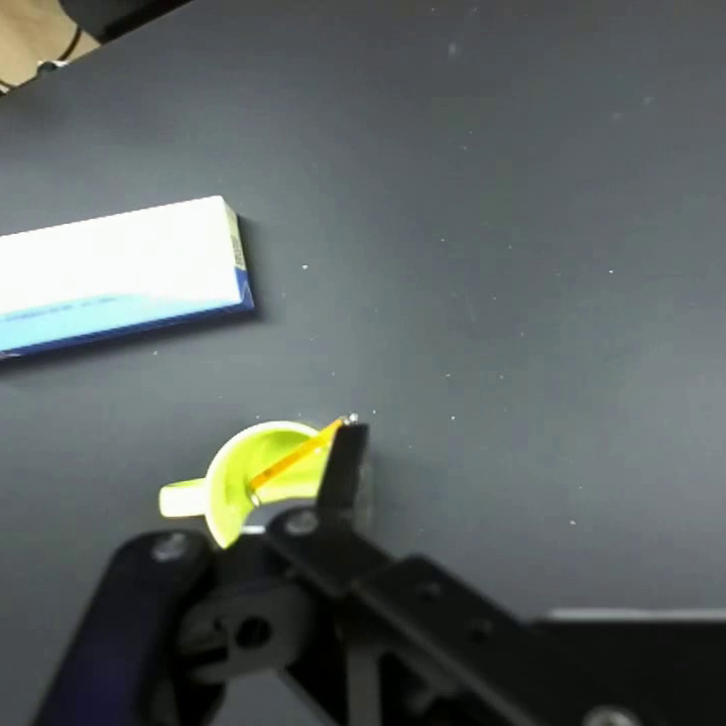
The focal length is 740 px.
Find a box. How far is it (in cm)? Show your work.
Position in the image: (48, 288)
Edges: (66, 224), (88, 339)
Apparent span = √((88 - 66)² + (339 - 224)²) = 117 px
Real span ≈ 7.6 cm
Distance = focal length · real span / apparent span = 740 · 7.6 / 117 = 48.1 cm
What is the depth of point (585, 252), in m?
0.539
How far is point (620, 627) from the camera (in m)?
0.094
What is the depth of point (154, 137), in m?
0.530
